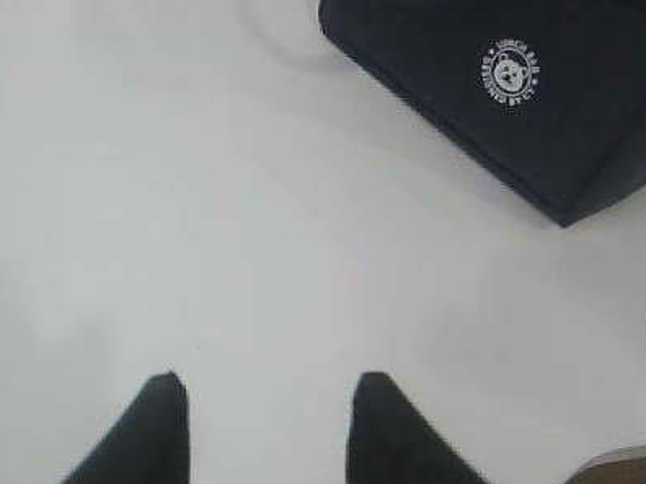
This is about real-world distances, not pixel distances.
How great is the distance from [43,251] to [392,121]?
219mm

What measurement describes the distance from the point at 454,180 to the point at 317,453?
0.181 m

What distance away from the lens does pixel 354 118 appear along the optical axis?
19.31 inches

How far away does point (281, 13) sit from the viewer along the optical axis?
1.787ft

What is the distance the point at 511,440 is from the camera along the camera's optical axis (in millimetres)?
376

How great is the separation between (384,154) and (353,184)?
3.0 cm

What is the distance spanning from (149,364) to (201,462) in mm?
56

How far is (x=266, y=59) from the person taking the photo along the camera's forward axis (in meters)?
0.518

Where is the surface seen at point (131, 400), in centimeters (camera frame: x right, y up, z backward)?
(-9.1, -7.5, -37.8)

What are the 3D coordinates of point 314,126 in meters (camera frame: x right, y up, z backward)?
(-0.005, 0.070, -0.485)

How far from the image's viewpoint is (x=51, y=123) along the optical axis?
1.573 feet

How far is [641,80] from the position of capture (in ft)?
1.243

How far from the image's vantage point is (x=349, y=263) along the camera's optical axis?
1.405 ft

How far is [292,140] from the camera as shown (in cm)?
47.7

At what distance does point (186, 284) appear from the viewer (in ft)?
1.365

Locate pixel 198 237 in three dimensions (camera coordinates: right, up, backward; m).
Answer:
(-0.068, 0.003, -0.434)

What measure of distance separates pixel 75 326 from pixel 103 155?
115 millimetres

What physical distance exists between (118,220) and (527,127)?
0.226 meters
